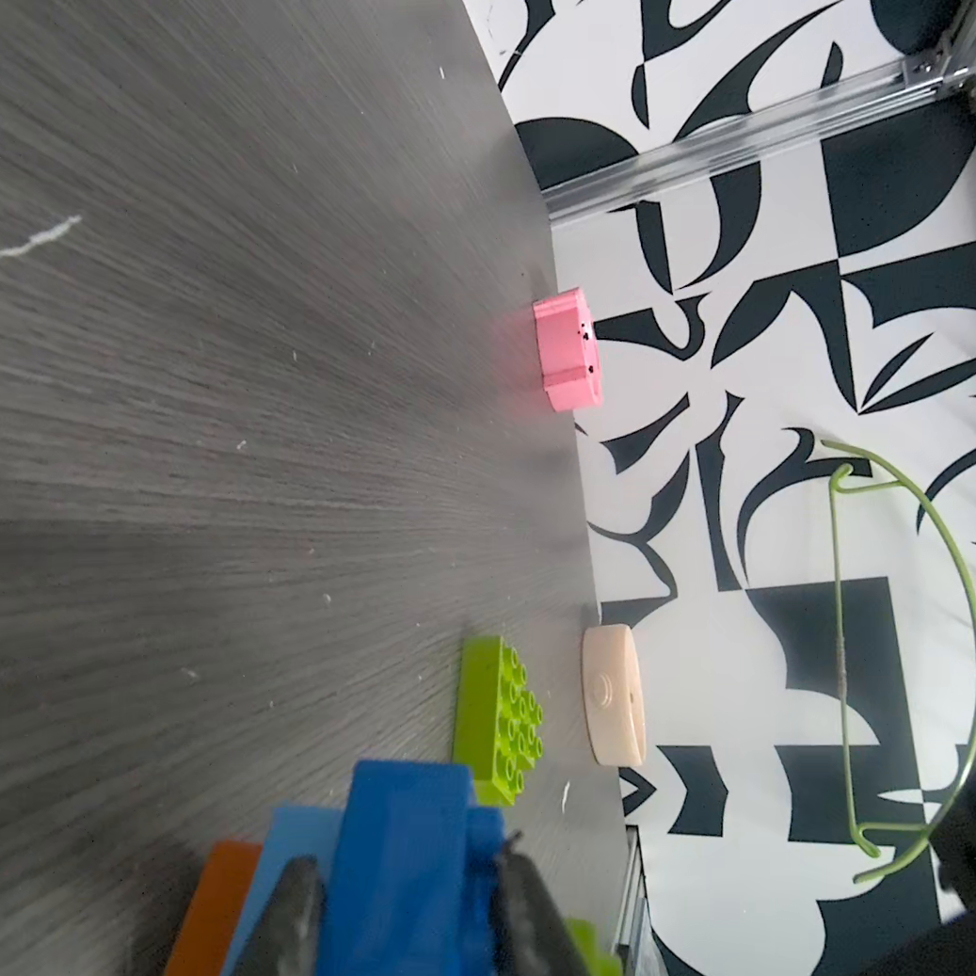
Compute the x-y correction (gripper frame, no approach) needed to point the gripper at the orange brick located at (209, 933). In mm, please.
left by 36, then down by 29
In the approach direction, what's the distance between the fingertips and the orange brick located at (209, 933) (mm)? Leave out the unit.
13
